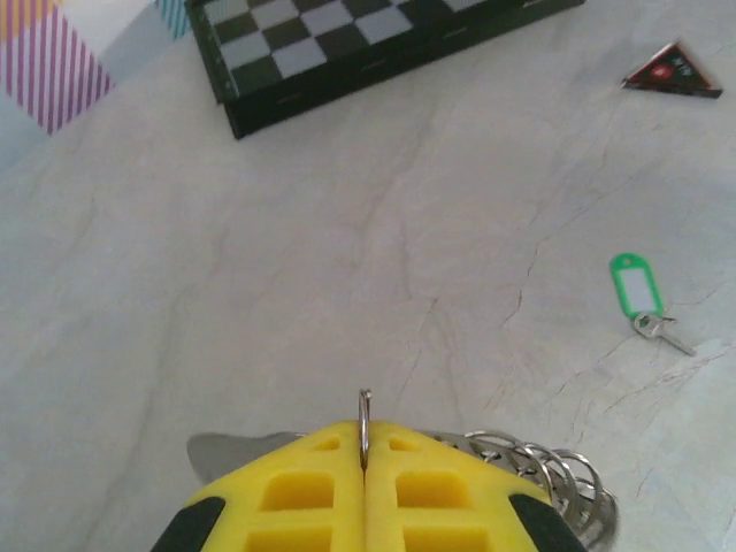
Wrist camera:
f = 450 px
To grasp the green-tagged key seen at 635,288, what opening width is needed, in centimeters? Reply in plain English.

The green-tagged key seen at 635,288 is approximately 2.3 cm in width.

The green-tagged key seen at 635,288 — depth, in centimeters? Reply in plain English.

The green-tagged key seen at 635,288 has a depth from the camera of 28.2 cm.

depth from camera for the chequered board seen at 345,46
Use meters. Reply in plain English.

The distance from the camera to the chequered board seen at 345,46 is 0.384 m.

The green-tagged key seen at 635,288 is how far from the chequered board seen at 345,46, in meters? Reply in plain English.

Going straight from the chequered board seen at 345,46 to the green-tagged key seen at 635,288 covers 0.294 m.

